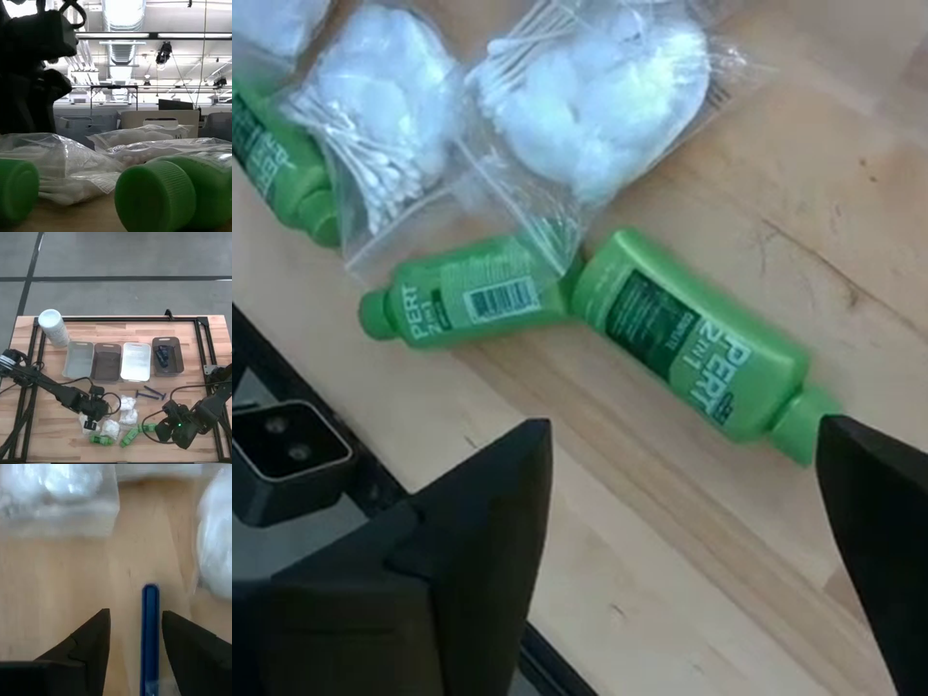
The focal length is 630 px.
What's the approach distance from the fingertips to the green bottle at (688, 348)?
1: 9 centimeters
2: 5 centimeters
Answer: 1
